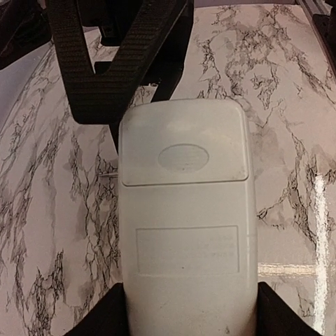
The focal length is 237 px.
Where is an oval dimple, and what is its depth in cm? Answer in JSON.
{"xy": [184, 155], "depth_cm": 8.7}
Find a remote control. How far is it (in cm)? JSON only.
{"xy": [184, 203], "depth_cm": 8.5}
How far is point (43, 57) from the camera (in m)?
0.56
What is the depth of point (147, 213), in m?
0.09
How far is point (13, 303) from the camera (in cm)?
26.0
